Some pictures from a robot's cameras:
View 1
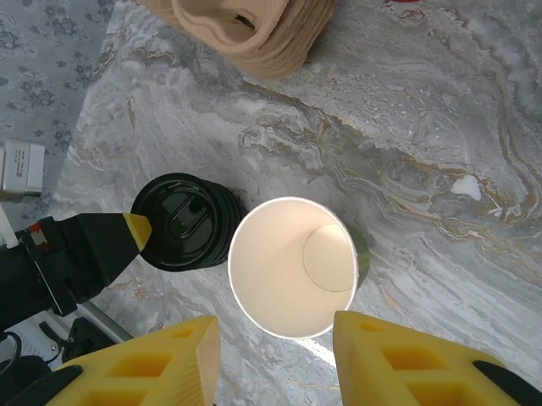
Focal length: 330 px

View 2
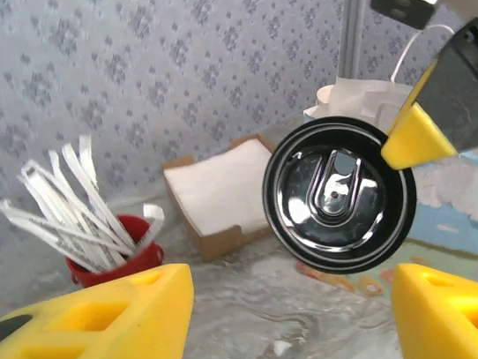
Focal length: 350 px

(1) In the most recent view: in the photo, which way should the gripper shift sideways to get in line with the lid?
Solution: right
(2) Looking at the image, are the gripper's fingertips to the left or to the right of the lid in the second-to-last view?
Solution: right
